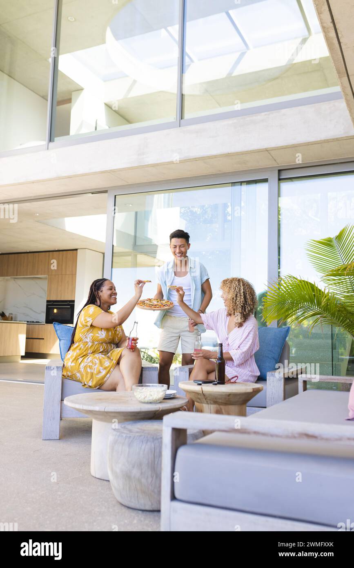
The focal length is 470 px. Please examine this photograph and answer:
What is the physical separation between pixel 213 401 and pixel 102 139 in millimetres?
3605

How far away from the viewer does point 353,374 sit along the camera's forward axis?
427 cm

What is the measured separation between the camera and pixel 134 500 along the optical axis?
1.88m

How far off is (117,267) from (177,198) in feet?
3.41

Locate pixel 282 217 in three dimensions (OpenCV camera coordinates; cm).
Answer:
(106, -67, 470)

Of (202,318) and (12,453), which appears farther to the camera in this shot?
(202,318)

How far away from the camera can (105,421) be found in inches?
88.8

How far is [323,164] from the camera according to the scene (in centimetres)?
455

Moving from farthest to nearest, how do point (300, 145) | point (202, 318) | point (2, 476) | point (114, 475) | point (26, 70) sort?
point (26, 70), point (300, 145), point (202, 318), point (2, 476), point (114, 475)

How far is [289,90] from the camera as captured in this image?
14.6 ft

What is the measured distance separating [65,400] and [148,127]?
350 cm

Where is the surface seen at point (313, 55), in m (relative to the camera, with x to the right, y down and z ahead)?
(1.31, -2.20, 4.50)

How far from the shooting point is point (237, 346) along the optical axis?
10.2ft

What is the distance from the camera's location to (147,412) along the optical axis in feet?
7.02

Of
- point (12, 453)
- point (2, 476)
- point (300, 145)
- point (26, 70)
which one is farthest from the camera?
point (26, 70)

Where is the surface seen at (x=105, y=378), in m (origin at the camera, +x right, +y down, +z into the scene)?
(-0.48, 0.63, 3.13)

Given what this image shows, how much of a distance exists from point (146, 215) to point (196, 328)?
5.74 ft

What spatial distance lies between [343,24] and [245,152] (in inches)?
92.7

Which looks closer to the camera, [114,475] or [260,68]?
[114,475]

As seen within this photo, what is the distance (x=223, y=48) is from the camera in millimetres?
4902

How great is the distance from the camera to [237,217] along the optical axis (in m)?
4.84

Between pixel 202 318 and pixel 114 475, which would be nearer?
pixel 114 475

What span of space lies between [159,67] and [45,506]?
4677 millimetres
